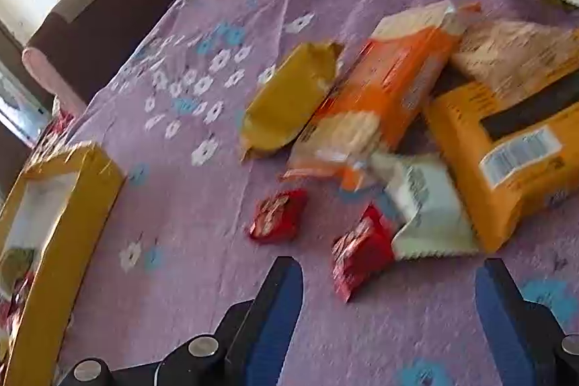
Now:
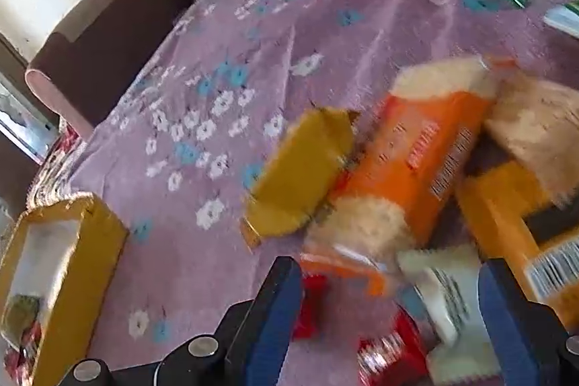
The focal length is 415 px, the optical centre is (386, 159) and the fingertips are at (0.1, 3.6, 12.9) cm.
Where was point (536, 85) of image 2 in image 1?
[498, 23]
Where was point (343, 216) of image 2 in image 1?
[325, 131]
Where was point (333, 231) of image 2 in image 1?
[316, 143]
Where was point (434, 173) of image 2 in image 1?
[405, 92]
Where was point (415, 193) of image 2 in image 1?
[388, 107]
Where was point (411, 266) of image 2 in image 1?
[382, 163]
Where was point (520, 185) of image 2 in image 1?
[479, 97]
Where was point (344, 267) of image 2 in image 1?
[324, 174]
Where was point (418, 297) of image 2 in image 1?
[387, 191]
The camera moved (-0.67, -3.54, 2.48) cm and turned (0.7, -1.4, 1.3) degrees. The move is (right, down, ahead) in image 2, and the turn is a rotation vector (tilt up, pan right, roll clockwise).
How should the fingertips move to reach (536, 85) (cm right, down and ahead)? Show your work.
Match in image 1: (498, 23)
Lens distortion: too large to triangulate
Depth ≈ 17.5 cm
Right of the camera ≈ 6.8 cm
Down from the camera ≈ -3.3 cm
From the fingertips = (right, down, depth) - fingertips = (6.8, -3.3, 17.5) - (0.1, 3.6, 12.9) = (6.7, -6.9, 4.6) cm
Between the fingers? no
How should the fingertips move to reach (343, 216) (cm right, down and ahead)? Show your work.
Match in image 1: (325, 131)
Lens distortion: small
Without the rotation = (325, 131) rotated by (-0.7, 1.4, -1.3) degrees = (335, 137)
Shift in y = 137 - 216 = -79 px
Pixels from centre = 137 - 159 = -22 px
Depth = (focal length · move down - pixels from centre · move ahead) / shift = (415 · (-3.54) - (-22) · 2.48) / (-79) = (-1469.1 - (-54.56)) / (-79) = -1414.54 / (-79) = 17.9 cm
Right of the camera = (x - centre x) · depth / focal length = (343 - 386) · 17.9 / 415 = -1.9 cm
Down from the camera = (y - centre y) · depth / focal length = (216 - 159) · 17.9 / 415 = 2.5 cm
From the fingertips = (right, down, depth) - fingertips = (-1.9, 2.5, 17.9) - (0.1, 3.6, 12.9) = (-2.0, -1.1, 5.0) cm
Between the fingers? no
